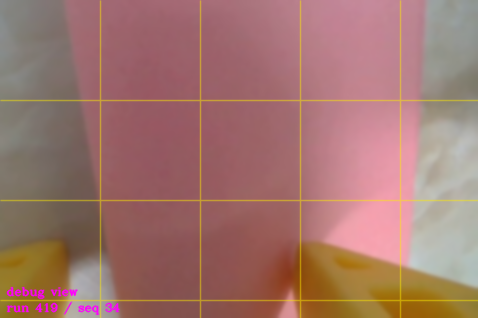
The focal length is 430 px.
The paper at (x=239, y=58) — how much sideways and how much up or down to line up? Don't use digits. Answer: one centimetre to the right, then four centimetres up
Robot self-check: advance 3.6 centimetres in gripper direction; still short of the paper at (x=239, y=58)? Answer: nope
